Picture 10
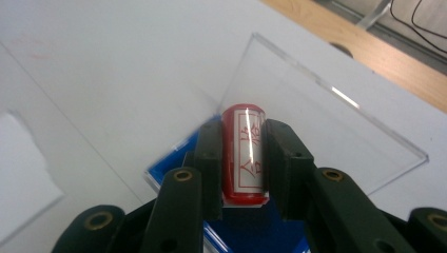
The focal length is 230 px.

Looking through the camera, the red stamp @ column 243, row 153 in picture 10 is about 0.091m away.
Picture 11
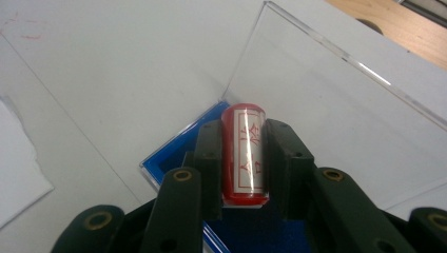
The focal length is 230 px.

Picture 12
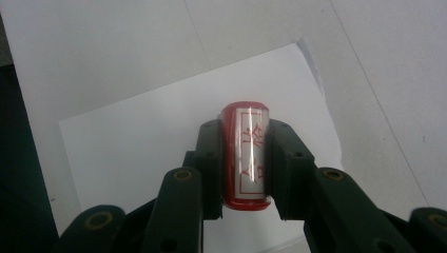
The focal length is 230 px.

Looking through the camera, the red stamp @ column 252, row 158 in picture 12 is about 0.089m away.
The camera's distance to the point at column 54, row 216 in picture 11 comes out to 0.166m.
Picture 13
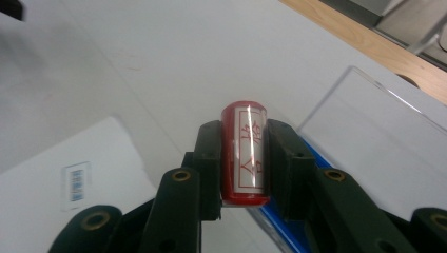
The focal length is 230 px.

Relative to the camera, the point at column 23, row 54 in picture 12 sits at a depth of 0.134m.
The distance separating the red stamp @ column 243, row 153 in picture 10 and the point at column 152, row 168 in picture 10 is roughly 0.122m.
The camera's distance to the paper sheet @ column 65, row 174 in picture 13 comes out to 0.219m.
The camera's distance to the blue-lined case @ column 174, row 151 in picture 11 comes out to 0.174m.
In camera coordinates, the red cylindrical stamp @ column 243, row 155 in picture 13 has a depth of 0.090m.
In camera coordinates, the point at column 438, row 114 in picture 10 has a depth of 0.269m.
